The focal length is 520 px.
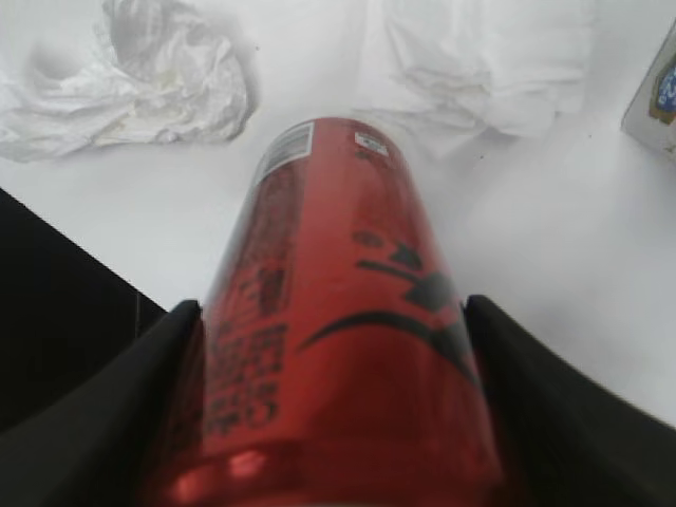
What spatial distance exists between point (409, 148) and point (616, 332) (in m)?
0.104

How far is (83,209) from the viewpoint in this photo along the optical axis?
0.202 meters

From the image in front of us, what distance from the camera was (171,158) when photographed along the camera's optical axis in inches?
7.36

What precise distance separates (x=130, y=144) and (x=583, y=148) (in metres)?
0.153

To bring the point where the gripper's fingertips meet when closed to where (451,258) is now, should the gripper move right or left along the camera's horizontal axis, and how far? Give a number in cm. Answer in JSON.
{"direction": "right", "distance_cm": 4.2}

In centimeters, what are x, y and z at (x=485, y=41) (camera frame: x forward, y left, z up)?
(14.0, -3.9, 5.2)

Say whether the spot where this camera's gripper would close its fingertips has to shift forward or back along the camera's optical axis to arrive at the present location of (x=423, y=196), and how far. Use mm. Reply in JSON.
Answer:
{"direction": "forward", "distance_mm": 58}

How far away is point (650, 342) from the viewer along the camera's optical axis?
0.192m

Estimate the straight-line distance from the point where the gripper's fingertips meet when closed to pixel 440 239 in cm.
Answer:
7.8

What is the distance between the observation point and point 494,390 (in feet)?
0.315

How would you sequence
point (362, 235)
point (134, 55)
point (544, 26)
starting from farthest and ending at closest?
point (134, 55)
point (544, 26)
point (362, 235)

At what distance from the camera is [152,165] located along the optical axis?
18.9 centimetres

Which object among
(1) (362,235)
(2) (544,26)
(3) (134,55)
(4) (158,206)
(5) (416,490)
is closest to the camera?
(5) (416,490)

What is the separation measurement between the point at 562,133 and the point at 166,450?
0.472ft

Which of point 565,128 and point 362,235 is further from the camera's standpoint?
point 565,128

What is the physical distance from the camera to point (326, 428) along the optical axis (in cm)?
6.5

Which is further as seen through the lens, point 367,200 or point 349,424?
point 367,200

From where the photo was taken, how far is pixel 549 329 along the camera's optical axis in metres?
0.195

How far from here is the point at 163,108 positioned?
16.8 cm

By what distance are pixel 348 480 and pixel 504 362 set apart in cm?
4.1

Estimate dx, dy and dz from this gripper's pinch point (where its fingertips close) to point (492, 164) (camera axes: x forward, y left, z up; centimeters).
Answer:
(5.0, -5.1, 4.8)

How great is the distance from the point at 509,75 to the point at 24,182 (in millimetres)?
178

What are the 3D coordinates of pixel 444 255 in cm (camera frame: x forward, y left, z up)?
(18.8, -3.8, -0.8)

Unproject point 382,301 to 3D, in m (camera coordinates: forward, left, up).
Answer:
(0.083, -0.007, -0.011)

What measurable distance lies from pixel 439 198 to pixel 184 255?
10.1 centimetres

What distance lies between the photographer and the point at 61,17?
0.165 m

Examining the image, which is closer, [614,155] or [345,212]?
[345,212]
